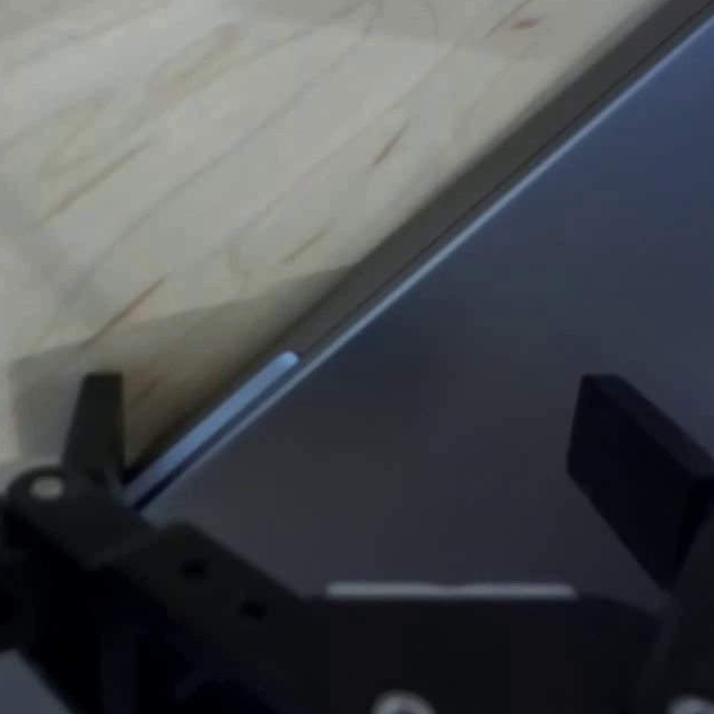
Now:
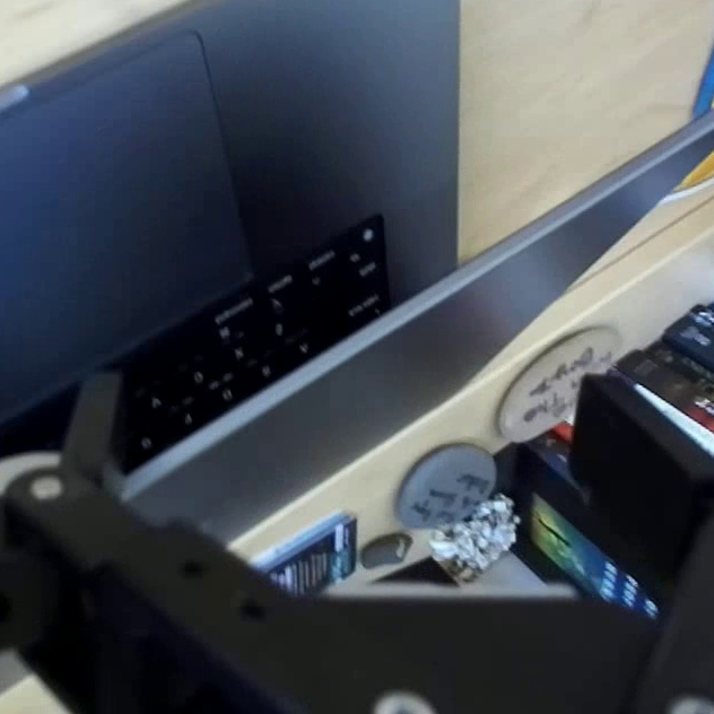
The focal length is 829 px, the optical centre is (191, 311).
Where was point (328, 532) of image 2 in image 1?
out of view
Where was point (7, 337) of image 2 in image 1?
hidden
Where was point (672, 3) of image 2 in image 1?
out of view
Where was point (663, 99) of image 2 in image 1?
out of view
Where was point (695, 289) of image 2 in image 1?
out of view
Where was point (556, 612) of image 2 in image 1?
on the gripper
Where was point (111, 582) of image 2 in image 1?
on the gripper
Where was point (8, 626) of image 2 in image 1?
on the gripper
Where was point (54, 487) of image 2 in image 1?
on the gripper
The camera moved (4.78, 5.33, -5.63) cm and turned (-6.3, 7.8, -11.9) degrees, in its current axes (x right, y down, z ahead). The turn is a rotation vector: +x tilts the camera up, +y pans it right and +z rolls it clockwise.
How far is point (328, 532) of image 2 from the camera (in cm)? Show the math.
In image 1: out of view, so can't triangulate
Estimated depth: about 43.2 cm
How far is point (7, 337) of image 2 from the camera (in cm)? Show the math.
In image 1: hidden, so can't triangulate
Estimated depth: about 27.0 cm
